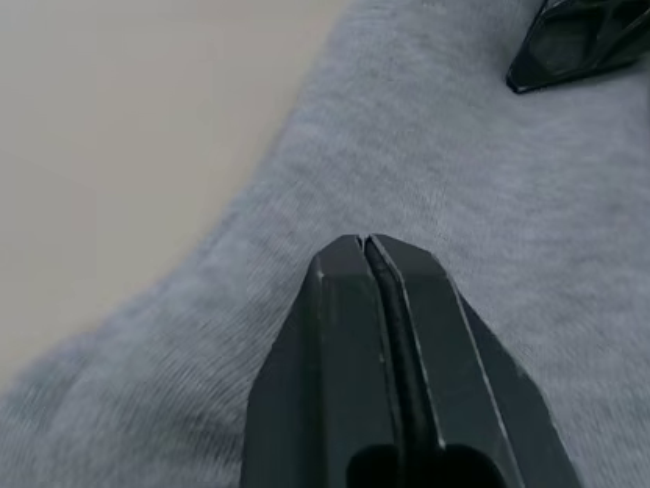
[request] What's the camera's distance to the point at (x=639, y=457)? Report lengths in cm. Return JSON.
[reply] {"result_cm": 7.9}
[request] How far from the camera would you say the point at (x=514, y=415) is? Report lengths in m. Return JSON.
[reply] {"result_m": 0.062}
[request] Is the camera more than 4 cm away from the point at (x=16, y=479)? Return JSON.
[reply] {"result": true}
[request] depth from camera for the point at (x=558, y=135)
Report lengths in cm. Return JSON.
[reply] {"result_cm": 13.7}
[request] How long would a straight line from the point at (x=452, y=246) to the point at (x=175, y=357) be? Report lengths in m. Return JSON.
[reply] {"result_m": 0.053}
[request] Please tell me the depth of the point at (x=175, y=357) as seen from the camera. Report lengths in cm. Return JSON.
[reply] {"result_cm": 8.0}
